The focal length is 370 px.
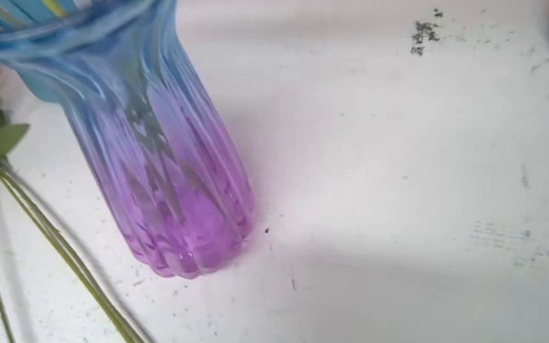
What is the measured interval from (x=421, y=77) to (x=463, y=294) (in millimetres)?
189

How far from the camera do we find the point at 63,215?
0.313 m

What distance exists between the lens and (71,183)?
0.331 metres

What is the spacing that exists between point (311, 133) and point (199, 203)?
159mm

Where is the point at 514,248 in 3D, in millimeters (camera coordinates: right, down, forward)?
(162, 50, 288)

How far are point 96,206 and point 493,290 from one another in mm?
313

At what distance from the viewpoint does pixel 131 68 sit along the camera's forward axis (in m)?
0.132

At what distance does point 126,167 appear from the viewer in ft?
0.583

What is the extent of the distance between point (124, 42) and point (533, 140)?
33.2 cm

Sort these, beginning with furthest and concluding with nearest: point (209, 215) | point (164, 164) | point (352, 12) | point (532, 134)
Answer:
point (352, 12) > point (532, 134) > point (209, 215) > point (164, 164)

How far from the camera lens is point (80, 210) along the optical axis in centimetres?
31.6

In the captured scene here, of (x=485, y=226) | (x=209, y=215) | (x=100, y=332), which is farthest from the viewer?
(x=485, y=226)

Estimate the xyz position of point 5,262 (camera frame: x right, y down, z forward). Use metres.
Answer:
(-0.241, 0.077, 0.291)

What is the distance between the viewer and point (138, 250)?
0.803 ft

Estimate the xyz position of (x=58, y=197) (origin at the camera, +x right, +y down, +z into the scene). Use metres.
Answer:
(-0.210, 0.023, 0.324)

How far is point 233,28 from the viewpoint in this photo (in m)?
0.430

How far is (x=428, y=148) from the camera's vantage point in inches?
13.10

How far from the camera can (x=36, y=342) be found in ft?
0.847

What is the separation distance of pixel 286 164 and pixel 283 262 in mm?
83

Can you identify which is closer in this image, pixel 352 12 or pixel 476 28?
pixel 476 28

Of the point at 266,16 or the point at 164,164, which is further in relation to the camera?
the point at 266,16

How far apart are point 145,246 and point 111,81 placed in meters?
0.132
